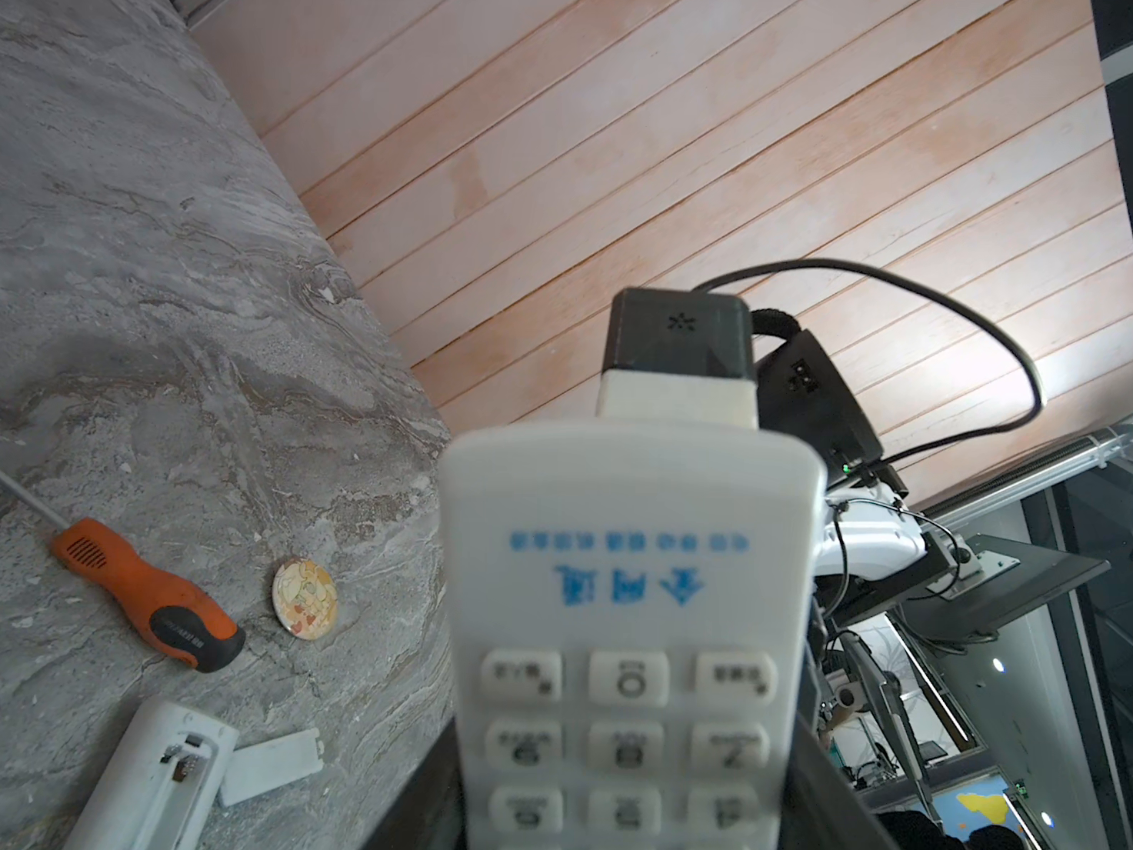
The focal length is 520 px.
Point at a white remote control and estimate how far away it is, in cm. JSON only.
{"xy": [628, 538], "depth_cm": 6.6}
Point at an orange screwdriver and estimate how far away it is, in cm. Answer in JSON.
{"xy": [176, 618], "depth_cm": 27.8}
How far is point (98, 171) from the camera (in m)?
0.378
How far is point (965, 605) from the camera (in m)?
0.728
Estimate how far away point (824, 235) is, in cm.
70.6
